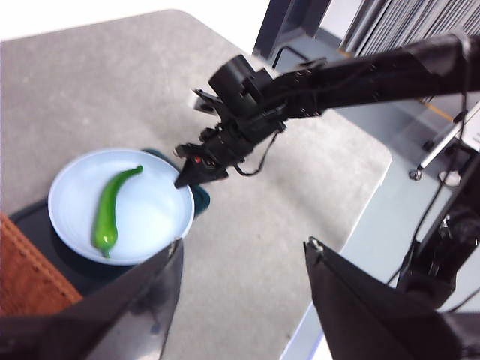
Wrist image vertical direction from the gripper's centerline for the wicker basket at pixel <34, 288>	down
the pepper at pixel <106, 234> sideways distance from gripper	left: 194 millimeters
the wicker basket at pixel <34, 288> sideways correction	left: 239 millimeters
side shift to align with the plate at pixel <154, 210>	left: 148 millimeters
